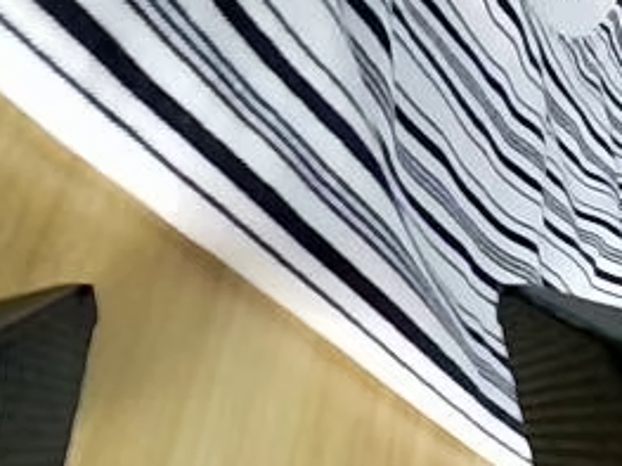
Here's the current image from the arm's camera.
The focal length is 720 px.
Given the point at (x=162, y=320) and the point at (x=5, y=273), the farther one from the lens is the point at (x=162, y=320).
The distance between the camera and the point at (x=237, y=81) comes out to 14 cm.
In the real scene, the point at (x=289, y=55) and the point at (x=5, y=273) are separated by 7 cm, point to point.
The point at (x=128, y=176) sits 13 cm from the camera.
